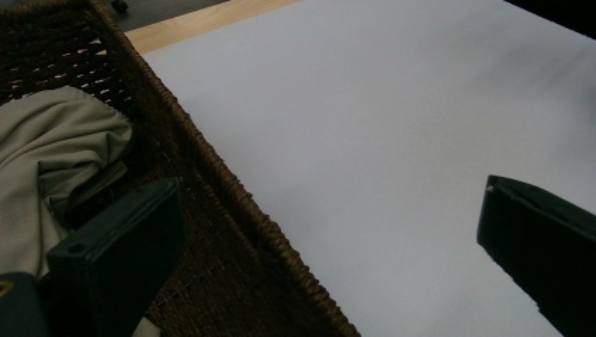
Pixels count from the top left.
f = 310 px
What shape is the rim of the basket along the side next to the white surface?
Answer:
It runs in a mostly straight line.
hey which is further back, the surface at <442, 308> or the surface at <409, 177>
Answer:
the surface at <409, 177>
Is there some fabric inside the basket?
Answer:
Yes, there is a piece of fabric lying in the basket.
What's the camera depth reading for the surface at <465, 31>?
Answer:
about 46.3 cm
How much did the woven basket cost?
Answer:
Can't tell from the photo.
